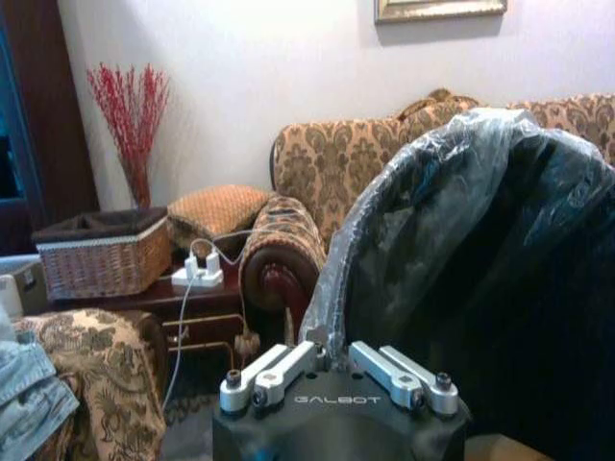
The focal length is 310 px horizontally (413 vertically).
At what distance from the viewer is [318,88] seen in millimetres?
1954

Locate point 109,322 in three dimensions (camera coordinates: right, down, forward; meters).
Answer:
(-0.484, 0.159, 0.746)

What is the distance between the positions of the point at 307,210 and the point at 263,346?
2.136ft

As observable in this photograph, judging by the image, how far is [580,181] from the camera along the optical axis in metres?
0.23

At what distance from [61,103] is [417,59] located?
2.10m

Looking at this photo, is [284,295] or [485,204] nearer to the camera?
[485,204]

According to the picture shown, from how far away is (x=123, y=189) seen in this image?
201.4 centimetres

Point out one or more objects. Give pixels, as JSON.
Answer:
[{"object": "bin", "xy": [479, 279]}]

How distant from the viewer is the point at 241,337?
1270 mm

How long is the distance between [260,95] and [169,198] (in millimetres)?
769

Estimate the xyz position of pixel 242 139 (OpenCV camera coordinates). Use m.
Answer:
(-0.433, -0.446, 1.983)

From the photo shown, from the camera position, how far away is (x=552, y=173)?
24.2 centimetres

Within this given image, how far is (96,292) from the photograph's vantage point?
1296 mm

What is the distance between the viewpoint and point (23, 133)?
60.28 inches

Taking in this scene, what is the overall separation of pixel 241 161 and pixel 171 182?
46.2 cm

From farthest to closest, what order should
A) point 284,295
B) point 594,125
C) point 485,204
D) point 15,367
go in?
point 594,125 → point 284,295 → point 15,367 → point 485,204

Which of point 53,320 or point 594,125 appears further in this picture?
point 594,125

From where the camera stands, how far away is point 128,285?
1.30 m
